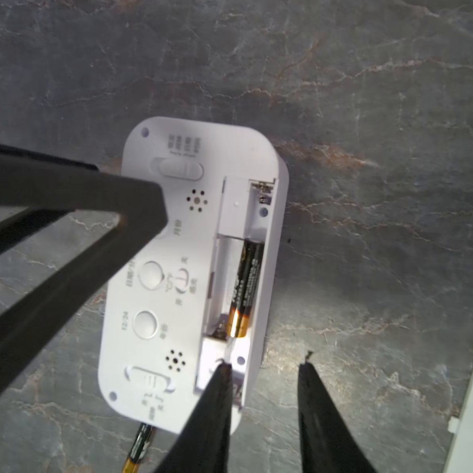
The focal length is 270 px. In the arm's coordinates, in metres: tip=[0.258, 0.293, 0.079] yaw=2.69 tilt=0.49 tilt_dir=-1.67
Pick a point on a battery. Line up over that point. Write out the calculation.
Battery: at (246, 287)
Spot straight below the gripper: (283, 318)
Gap right in the image ≈ -0.011 m
Gap up in the image ≈ 0.027 m
Image right, in the arm's axes = (cos(yaw), sin(yaw)) = (cos(2.69), sin(2.69)) = (-0.900, 0.436)
Image up, in the arm's axes = (-sin(yaw), cos(yaw)) = (-0.436, -0.900)
Move = gap right × image right + gap up × image up = -0.011 × (-0.900, 0.436) + 0.027 × (-0.436, -0.900) = (-0.002, -0.029) m
Goal = tip + move = (0.258, 0.293) + (-0.002, -0.029) = (0.256, 0.264) m
Length of the move = √((-0.002)² + (-0.029)²) = 0.029 m
Lined up to begin with (within 0.02 m)? 0.029 ≥ 0.02, so no
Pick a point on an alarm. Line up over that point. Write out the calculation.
Alarm: at (168, 266)
Spot straight below the gripper: (283, 318)
Gap right in the image ≈ -0.048 m
Gap up in the image ≈ 0.035 m
Image right, in the arm's axes = (cos(yaw), sin(yaw)) = (cos(2.69), sin(2.69)) = (-0.900, 0.436)
Image up, in the arm's axes = (-sin(yaw), cos(yaw)) = (-0.436, -0.900)
Move = gap right × image right + gap up × image up = -0.048 × (-0.900, 0.436) + 0.035 × (-0.436, -0.900) = (0.028, -0.052) m
Goal = tip + move = (0.258, 0.293) + (0.028, -0.052) = (0.286, 0.241) m
Length of the move = √(0.028² + (-0.052)²) = 0.059 m
Lined up to begin with (within 0.02 m)? 0.059 ≥ 0.02, so no
